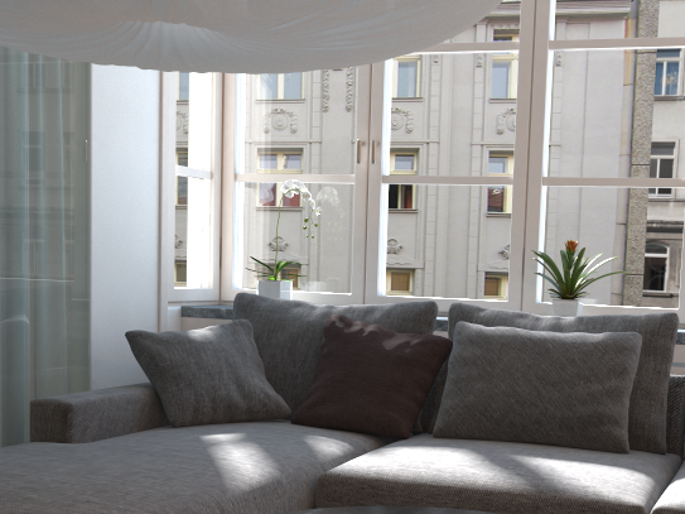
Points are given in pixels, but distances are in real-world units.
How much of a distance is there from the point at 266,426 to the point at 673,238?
5694 centimetres

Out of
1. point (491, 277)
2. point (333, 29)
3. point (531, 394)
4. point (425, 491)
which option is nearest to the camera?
point (333, 29)

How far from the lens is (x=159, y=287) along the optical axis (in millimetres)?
4592

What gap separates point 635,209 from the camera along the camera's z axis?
190 feet

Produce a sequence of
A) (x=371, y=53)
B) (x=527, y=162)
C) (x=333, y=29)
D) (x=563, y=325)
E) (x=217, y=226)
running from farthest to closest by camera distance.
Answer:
(x=217, y=226)
(x=527, y=162)
(x=563, y=325)
(x=371, y=53)
(x=333, y=29)

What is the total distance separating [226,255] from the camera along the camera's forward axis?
16.5ft

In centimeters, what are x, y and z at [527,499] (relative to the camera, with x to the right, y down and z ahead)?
(50, 65, 295)

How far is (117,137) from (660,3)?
5842 centimetres

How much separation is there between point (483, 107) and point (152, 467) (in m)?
60.4

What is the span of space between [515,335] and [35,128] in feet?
5.73

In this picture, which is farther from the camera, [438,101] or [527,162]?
[438,101]

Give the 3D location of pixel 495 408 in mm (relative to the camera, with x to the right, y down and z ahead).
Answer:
(503, 497, 3635)

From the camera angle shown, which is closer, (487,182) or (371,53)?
(371,53)

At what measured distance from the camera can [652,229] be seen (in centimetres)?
5854

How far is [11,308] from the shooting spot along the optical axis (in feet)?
12.4

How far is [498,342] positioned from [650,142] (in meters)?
56.5

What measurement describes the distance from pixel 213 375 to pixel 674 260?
56.8 meters

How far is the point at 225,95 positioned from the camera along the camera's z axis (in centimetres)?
505

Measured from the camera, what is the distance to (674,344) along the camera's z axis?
12.2ft

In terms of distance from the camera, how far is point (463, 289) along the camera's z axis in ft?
204

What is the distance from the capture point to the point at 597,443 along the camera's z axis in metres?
3.49

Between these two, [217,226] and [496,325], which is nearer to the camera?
[496,325]

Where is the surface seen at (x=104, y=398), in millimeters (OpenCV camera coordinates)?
(-765, 457, 3638)
